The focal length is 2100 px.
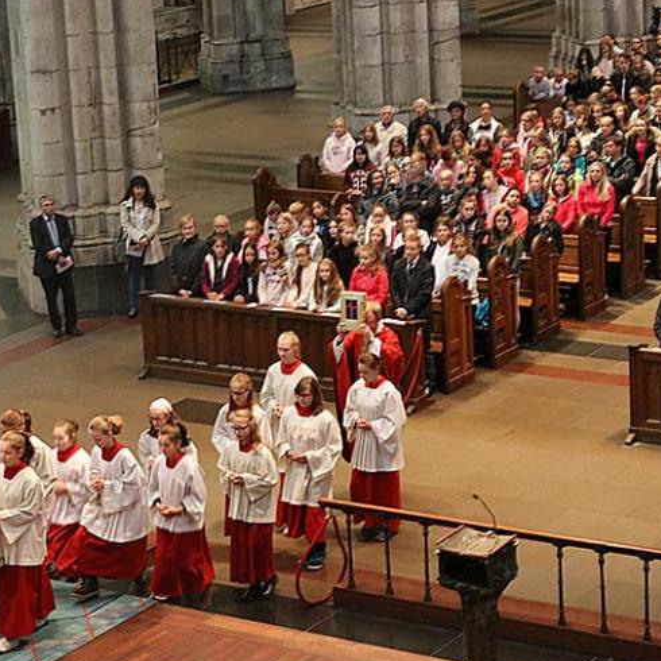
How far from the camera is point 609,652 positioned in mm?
13955

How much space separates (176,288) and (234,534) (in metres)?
6.17

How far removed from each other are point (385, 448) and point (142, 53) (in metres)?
8.31

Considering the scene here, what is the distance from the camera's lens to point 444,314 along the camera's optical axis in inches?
757

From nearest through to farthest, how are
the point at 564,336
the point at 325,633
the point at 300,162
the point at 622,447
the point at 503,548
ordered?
1. the point at 503,548
2. the point at 325,633
3. the point at 622,447
4. the point at 564,336
5. the point at 300,162

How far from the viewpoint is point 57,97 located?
2232cm

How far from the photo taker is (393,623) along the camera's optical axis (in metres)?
14.7

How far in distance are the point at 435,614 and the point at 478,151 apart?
1000cm

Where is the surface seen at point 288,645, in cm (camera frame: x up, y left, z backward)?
(-212, 29, -1416)

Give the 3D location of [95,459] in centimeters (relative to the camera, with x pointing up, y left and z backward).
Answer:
(-91, 166, -1478)

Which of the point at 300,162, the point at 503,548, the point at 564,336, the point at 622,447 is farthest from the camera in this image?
the point at 300,162

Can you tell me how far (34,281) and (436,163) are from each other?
4.60m

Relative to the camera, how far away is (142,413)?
19273mm

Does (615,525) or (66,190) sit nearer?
(615,525)

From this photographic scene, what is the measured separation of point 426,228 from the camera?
22.3 metres

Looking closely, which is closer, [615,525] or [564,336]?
[615,525]

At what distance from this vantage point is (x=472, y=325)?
19.9 meters

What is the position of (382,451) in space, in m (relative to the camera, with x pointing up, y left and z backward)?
(-0.90, -0.39, -15.75)

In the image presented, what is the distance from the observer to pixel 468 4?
1631 inches

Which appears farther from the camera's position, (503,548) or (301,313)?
(301,313)

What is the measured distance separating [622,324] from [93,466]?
833cm

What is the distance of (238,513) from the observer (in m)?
14.9

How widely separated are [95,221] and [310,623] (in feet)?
29.5
